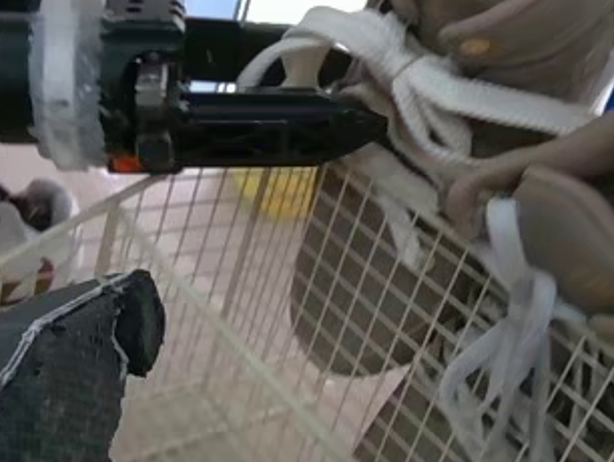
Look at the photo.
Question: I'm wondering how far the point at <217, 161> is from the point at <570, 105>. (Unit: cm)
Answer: 12.0 cm.

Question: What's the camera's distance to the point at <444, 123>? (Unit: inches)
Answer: 9.3 in.

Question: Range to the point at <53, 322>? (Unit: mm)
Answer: 80 mm.

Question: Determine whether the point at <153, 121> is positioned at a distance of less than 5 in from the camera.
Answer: No.

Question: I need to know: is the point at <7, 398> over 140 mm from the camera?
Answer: No.

